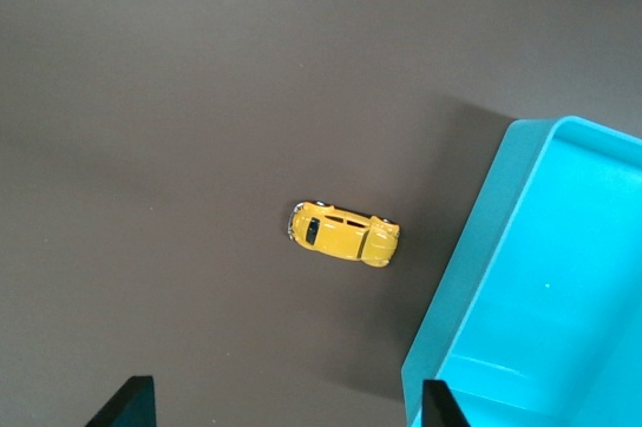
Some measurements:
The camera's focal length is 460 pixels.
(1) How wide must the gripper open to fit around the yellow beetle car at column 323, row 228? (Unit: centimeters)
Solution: About 4.5 centimeters across.
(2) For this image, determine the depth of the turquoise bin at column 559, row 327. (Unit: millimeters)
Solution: Its depth is about 495 millimeters.
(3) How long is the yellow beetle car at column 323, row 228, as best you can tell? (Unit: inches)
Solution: Roughly 4.3 inches at its longest.
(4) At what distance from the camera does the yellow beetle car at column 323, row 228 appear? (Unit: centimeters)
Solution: 43.5 centimeters, roughly.
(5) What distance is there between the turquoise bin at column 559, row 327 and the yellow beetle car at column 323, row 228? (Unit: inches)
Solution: Straight line: 11.3 inches.
